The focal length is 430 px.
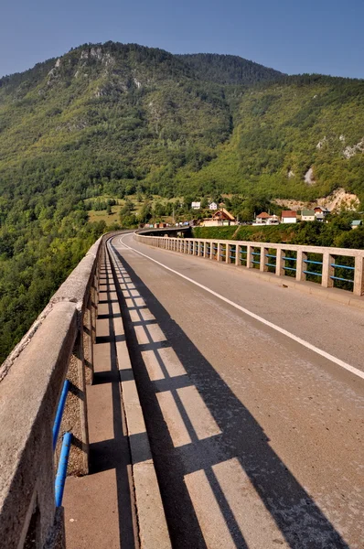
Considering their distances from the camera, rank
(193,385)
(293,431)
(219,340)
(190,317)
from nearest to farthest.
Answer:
(293,431) → (193,385) → (219,340) → (190,317)

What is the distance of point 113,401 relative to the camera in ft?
15.0

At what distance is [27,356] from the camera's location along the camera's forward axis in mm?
2053

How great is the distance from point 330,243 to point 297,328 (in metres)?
20.2

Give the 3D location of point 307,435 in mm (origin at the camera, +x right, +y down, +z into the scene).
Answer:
(1152, 1471, 3963)

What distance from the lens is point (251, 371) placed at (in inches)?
227

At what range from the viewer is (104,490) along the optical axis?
9.84 feet

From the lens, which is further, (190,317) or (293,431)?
(190,317)

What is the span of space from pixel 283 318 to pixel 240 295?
3448 mm

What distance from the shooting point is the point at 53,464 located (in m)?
1.71

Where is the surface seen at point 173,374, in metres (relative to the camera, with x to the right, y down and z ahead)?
(-0.11, 1.32, 5.72)

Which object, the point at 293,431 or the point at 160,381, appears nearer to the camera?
the point at 293,431

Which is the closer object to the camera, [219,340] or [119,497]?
[119,497]

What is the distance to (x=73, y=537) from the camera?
2543 millimetres

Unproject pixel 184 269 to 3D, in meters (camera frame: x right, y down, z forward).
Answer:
(0.11, -0.25, 21.55)

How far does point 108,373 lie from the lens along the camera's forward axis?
18.1 feet

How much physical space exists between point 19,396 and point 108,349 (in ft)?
16.6

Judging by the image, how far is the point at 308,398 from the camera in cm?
480

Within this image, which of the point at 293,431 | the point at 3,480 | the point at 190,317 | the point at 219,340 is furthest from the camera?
the point at 190,317

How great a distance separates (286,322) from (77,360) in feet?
20.7

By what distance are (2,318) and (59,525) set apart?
4976 centimetres

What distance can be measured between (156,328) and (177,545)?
5894mm

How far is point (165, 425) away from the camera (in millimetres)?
4262
